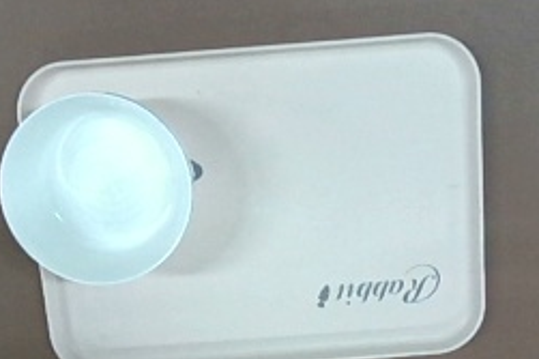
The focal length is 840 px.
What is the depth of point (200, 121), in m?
0.559
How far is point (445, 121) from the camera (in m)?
0.560
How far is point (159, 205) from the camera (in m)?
0.551
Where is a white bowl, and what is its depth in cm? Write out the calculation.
Position in the image: (93, 185)
Edge pixels: (95, 93), (95, 282)
Apparent size = 282 - 93 = 189 px
True size: about 11.9 cm
Distance = focal length * true size / apparent size = 840 * 11.9 / 189 = 52.9 cm
